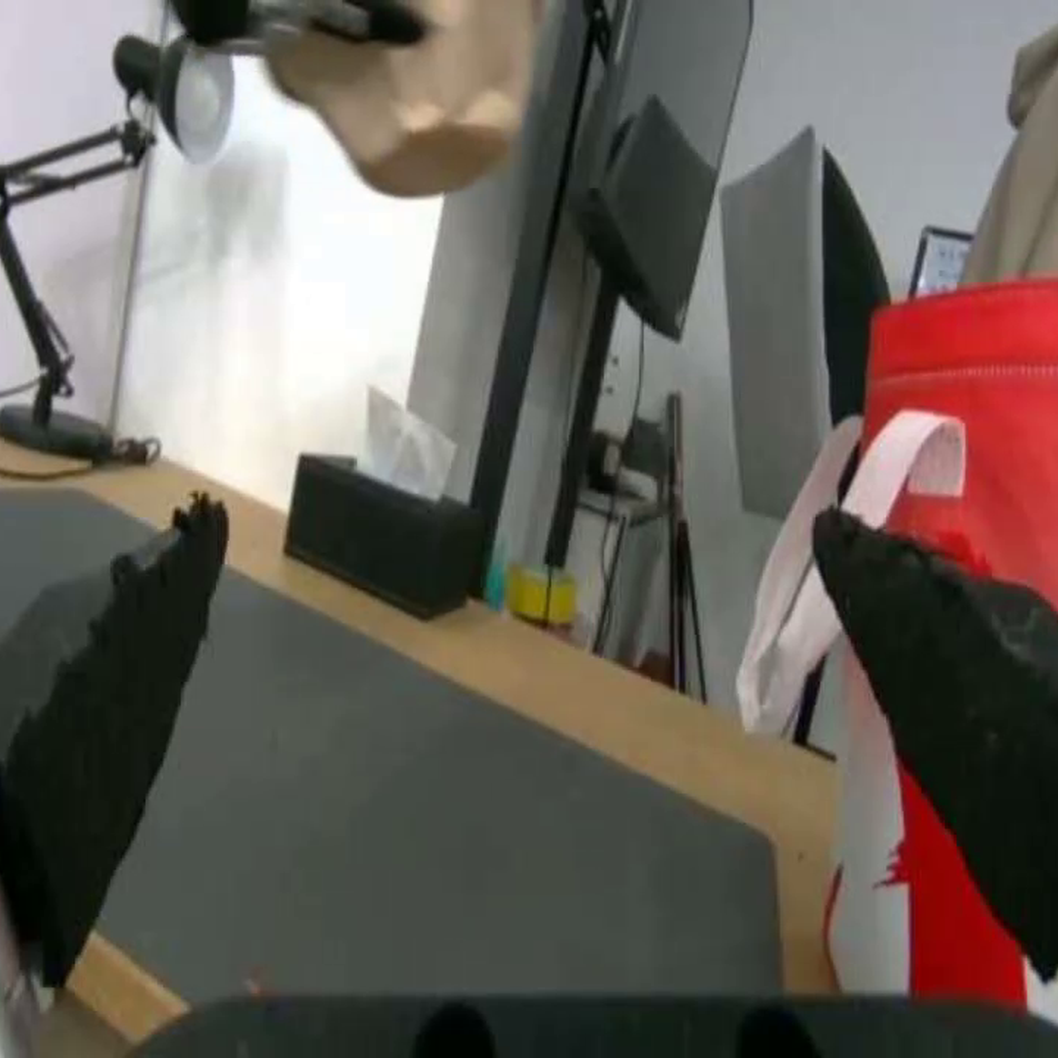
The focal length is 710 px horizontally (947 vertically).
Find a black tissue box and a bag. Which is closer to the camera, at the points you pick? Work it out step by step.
Black tissue box: pixel (406, 548), depth ~ 80.3 cm
Bag: pixel (1014, 431), depth ~ 23.2 cm
Depths: 23.2 < 80.3
Closer: bag
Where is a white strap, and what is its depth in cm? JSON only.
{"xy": [920, 450], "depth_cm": 24.8}
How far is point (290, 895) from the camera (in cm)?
35.8
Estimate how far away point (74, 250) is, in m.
1.17
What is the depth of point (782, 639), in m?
0.30
